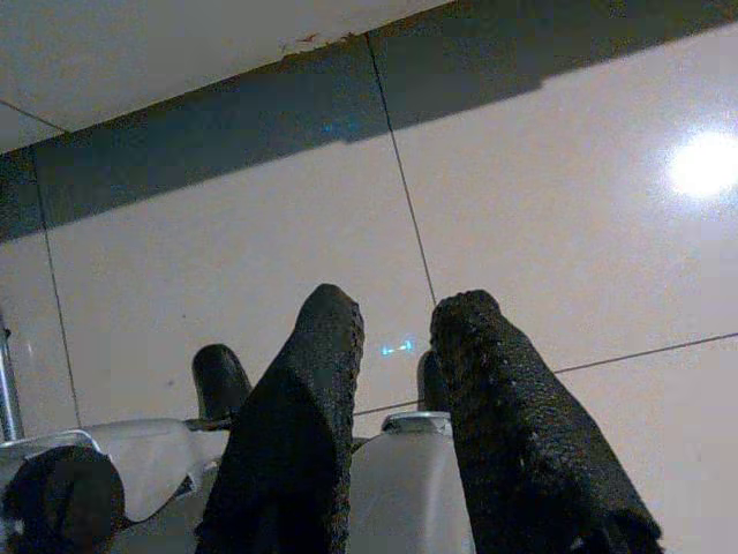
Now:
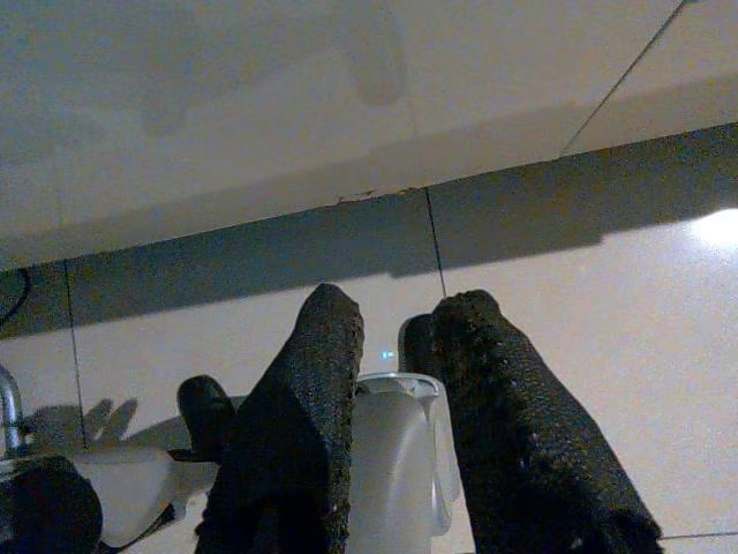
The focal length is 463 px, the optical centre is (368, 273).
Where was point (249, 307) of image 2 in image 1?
[214, 186]
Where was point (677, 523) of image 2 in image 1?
[632, 344]
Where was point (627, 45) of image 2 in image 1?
out of view
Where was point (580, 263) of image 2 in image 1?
[524, 110]
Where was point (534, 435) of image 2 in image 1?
on the gripper
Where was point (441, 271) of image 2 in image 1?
[393, 132]
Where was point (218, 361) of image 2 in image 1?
[187, 240]
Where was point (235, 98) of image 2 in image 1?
out of view
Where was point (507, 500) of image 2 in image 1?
on the gripper
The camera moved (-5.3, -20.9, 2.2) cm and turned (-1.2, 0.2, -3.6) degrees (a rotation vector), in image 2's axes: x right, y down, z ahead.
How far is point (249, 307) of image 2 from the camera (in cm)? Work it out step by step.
Same point in image 1: (214, 186)
Lens distortion: small
Without the rotation = (214, 186) rotated by (1.2, -0.2, 3.6) degrees = (218, 166)
Disparity in y = 166 - 307 = -141 px
Pixels from centre = 166 - 273 = -107 px
Depth = (focal length * move down - pixels from centre * move ahead) / disparity = (463 * (-20.9) - (-107) * 2.2) / (-141) = (-9676.7 - (-235.4)) / (-141) = -9441.3 / (-141) = 67.0 cm
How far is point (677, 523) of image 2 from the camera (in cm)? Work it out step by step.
Same point in image 1: (632, 344)
Lens distortion: small
Without the rotation = (632, 344) rotated by (1.2, -0.2, 3.6) degrees = (624, 350)
Disparity in y = 350 - 523 = -173 px
Pixels from centre = 350 - 273 = 77 px
Depth = (focal length * move down - pixels from centre * move ahead) / disparity = (463 * (-20.9) - 77 * 2.2) / (-173) = (-9676.7 - 169.4) / (-173) = -9846.1 / (-173) = 56.9 cm
